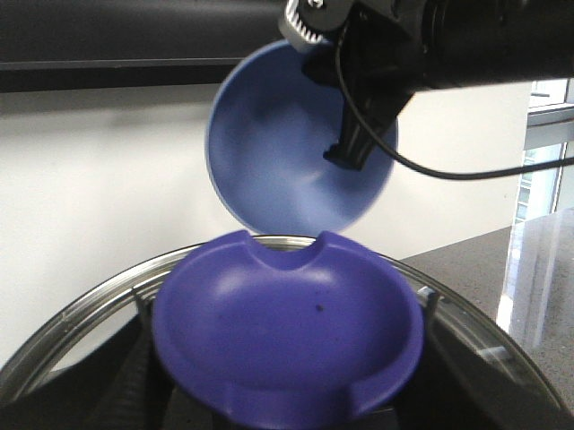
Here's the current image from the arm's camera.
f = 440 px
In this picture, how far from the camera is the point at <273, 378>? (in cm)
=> 8.2
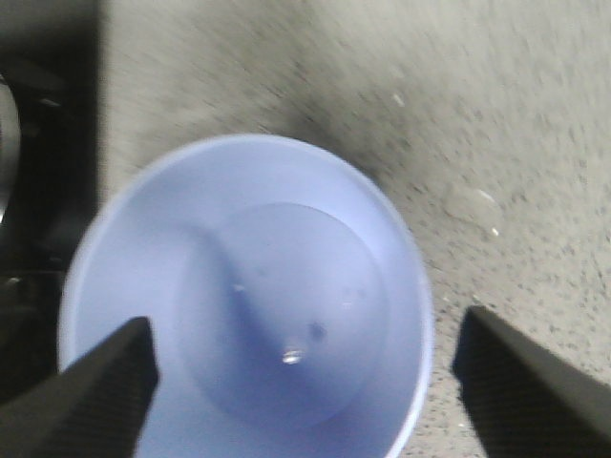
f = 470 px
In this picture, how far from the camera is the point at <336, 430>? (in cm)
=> 20.3
